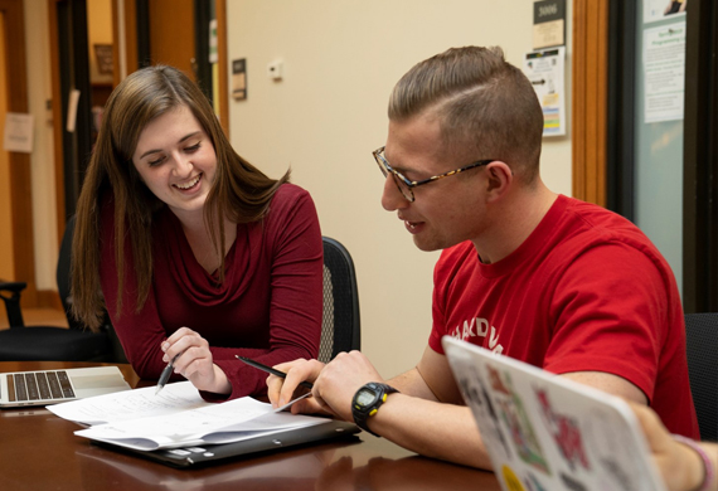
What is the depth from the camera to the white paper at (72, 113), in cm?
613.1
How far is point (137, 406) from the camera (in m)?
1.301
